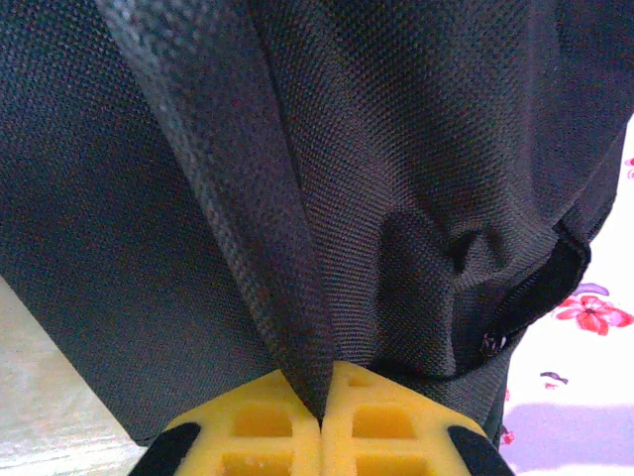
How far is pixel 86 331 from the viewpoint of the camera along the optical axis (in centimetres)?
11.6

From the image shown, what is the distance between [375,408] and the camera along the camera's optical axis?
0.232ft

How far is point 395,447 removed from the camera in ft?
0.192

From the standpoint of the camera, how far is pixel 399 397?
0.073 metres

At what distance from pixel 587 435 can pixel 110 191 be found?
79.2 cm

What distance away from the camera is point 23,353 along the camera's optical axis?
0.116 m

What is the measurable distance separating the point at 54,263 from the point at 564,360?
2.534ft

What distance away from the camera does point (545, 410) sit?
0.662 meters

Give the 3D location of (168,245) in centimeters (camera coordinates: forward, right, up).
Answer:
(10.8, -4.1, -0.2)

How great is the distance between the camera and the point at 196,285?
0.112 metres

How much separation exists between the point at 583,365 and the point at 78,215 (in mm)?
777

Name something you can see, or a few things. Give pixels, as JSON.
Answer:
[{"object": "backpack", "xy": [416, 149]}]

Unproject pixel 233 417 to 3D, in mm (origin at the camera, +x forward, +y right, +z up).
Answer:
(68, -15, -31)

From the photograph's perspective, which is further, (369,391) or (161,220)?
(161,220)

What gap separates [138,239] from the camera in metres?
0.107

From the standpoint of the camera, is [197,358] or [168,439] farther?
[197,358]

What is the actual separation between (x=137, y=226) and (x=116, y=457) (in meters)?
0.096

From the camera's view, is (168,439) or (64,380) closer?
(168,439)
